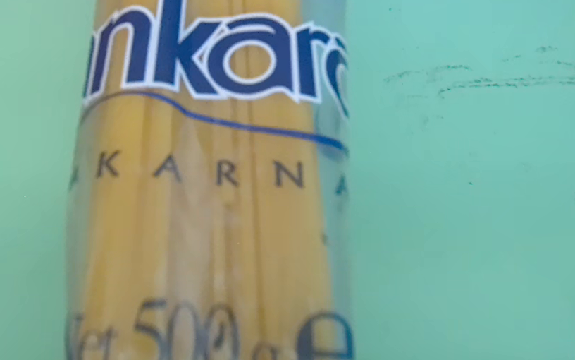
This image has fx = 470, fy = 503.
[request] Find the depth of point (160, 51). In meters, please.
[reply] About 0.077 m
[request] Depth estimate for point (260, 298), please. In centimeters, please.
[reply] About 6.9 cm
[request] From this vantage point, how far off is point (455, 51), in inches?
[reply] About 7.6 in
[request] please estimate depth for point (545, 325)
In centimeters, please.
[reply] About 14.0 cm
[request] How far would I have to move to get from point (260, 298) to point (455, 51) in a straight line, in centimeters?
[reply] About 15.4 cm
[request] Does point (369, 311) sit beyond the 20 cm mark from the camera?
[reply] No
